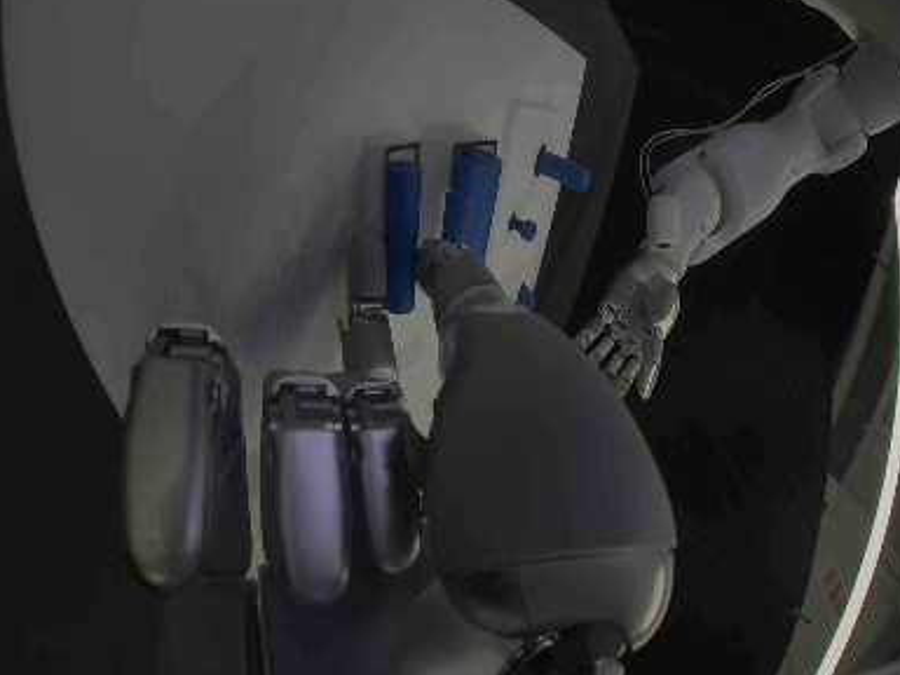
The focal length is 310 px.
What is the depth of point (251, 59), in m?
0.075
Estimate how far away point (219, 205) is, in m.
0.087
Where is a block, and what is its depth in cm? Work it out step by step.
Pixel: (472, 195)
Edges: (446, 194), (495, 202)
Apparent span = √((495 - 446)² + (202 - 194)²) = 50 px
Physical span ≈ 2.4 cm
Depth = focal length · physical span / apparent span = 310 · 2.4 / 50 = 14.9 cm
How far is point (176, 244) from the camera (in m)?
0.081
